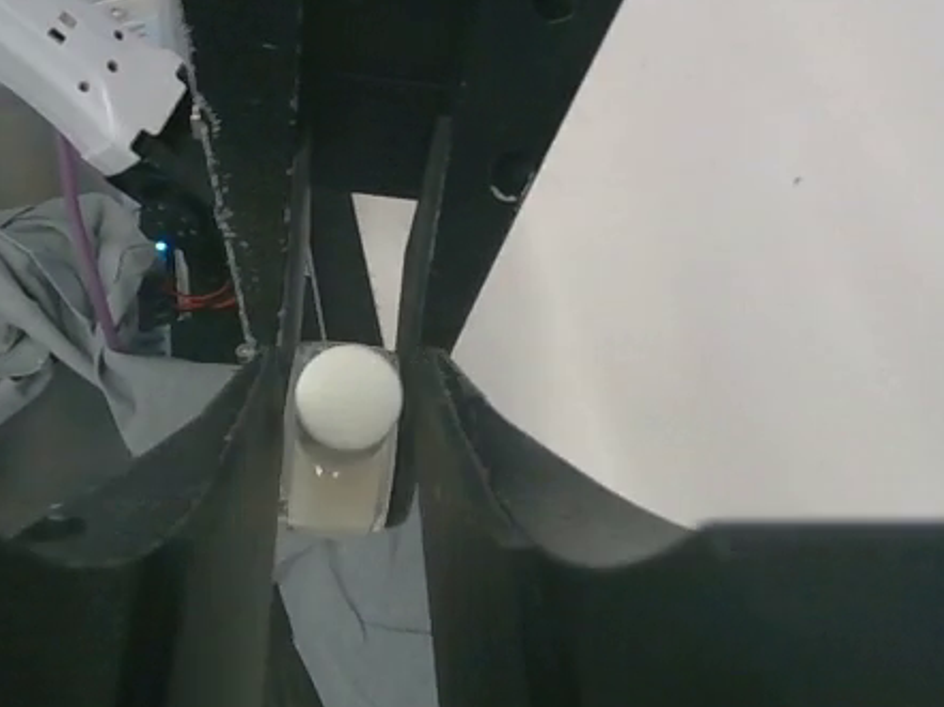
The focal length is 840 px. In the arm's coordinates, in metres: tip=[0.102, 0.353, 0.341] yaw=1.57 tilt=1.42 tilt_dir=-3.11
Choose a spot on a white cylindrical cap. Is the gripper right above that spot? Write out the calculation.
White cylindrical cap: at (347, 394)
Going straight down, the gripper lands at: (490, 623)
Gap right in the image ≈ 0.004 m
Gap up in the image ≈ -0.012 m (as if seen from straight overhead; perspective puts the point's pixel above the landing spot)
Image right, in the arm's axes = (cos(yaw), sin(yaw)) = (cos(1.57), sin(1.57)) = (0.001, 1.000)
Image up, in the arm's axes = (-sin(yaw), cos(yaw)) = (-1.000, 0.001)
Move = gap right × image right + gap up × image up = 0.004 × (0.001, 1.000) + (-0.012) × (-1.000, 0.001) = (0.012, 0.004) m
Target = tip + move = (0.102, 0.353) + (0.012, 0.004) = (0.114, 0.357) m
Length of the move = √(0.012² + 0.004²) = 0.013 m
Lined up (within 0.02 m)? 0.013 < 0.02, so yes
